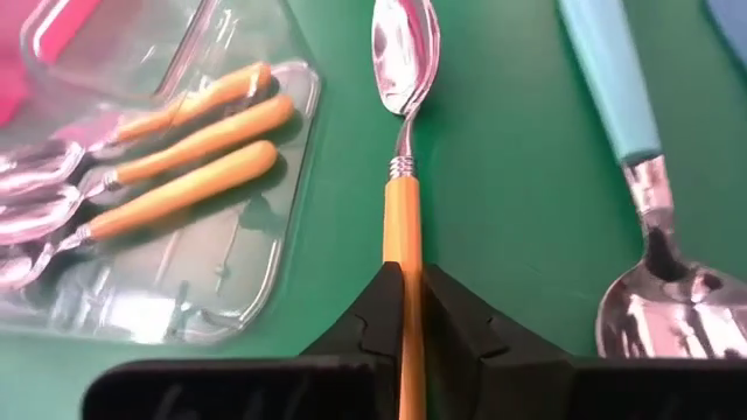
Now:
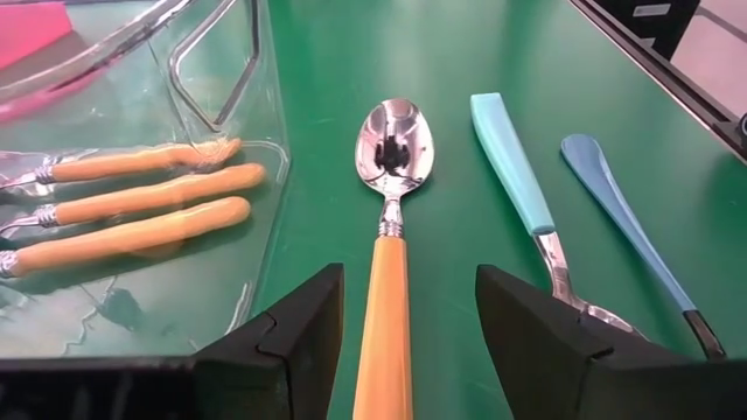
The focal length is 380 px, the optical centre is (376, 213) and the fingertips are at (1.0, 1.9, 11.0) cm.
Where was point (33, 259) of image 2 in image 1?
[101, 230]
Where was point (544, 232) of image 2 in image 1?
[640, 160]
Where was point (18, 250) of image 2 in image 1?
[91, 220]
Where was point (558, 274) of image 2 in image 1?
[654, 220]
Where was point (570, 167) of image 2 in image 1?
[717, 29]
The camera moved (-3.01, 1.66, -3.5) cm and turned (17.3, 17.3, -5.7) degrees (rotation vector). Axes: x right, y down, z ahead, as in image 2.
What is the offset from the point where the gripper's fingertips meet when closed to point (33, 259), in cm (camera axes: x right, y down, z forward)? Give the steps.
Same point in image 1: (101, 230)
Lens distortion: small
Without the rotation = (101, 230) rotated by (-17.3, -17.3, 5.7) degrees = (-169, 332)
Parallax in x = -169 − 33 = -202 px
Pixels from centre = -169 − 376 = -545 px
Depth = (focal length × move right − pixels from centre × move ahead) ÷ parallax = (380 × (-3.01) − (-545) × (-3.5)) ÷ (-202) = (-1143.8 − 1907.5) ÷ (-202) = -3051.3 ÷ (-202) = 15.1 cm
Right of the camera ≈ -13.9 cm
Down from the camera ≈ 1.9 cm
From the fingertips = (right, down, depth) − fingertips = (-13.9, 1.9, 15.1) − (1.0, 1.9, 11.0) = (-14.9, 0.0, 4.1) cm
Between the fingers? no
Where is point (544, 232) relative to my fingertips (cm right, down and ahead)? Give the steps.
Same point in image 1: (640, 160)
Lens distortion: small
Without the rotation = (640, 160) rotated by (-17.3, -17.3, 5.7) degrees = (495, 294)
Parallax in y = 294 − 232 = 62 px
Pixels from centre = 294 − 213 = 81 px
Depth = (focal length × move down − pixels from centre × move ahead) ÷ parallax = (380 × 1.66 − 81 × (-3.5)) ÷ 62 = (630.8 − (-283.5)) ÷ 62 = 914.3 ÷ 62 = 14.7 cm
Right of the camera = (x − centre x) × depth ÷ focal length = (544 − 376) × 14.7 ÷ 380 = 6.5 cm
Down from the camera = (y − centre y) × depth ÷ focal length = (232 − 213) × 14.7 ÷ 380 = 0.7 cm
From the fingertips = (right, down, depth) − fingertips = (6.5, 0.7, 14.7) − (1.0, 1.9, 11.0) = (5.5, -1.2, 3.7) cm
Between the fingers? no
